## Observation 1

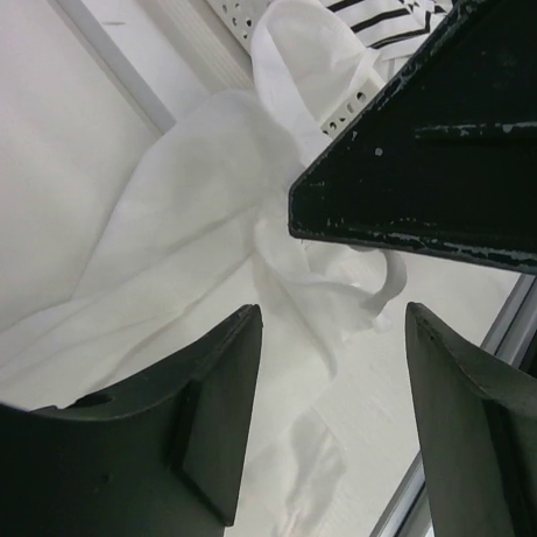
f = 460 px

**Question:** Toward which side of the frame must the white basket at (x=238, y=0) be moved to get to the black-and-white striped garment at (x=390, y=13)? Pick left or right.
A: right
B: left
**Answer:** A

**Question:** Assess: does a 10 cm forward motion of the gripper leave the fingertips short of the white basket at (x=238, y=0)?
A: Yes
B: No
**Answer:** A

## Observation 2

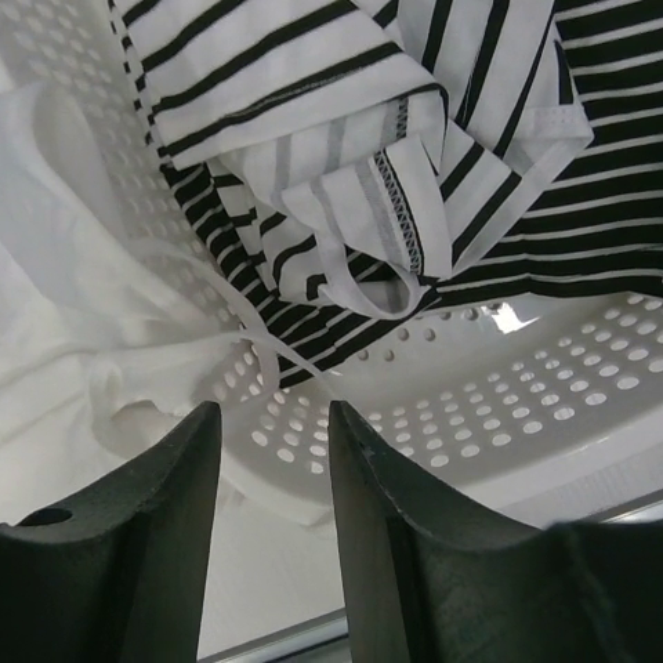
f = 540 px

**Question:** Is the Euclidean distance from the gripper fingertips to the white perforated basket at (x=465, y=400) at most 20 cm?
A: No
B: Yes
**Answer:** B

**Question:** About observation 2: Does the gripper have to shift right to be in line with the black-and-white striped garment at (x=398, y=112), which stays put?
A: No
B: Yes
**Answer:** B

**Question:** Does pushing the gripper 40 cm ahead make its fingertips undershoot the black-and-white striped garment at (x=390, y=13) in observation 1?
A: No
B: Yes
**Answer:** A

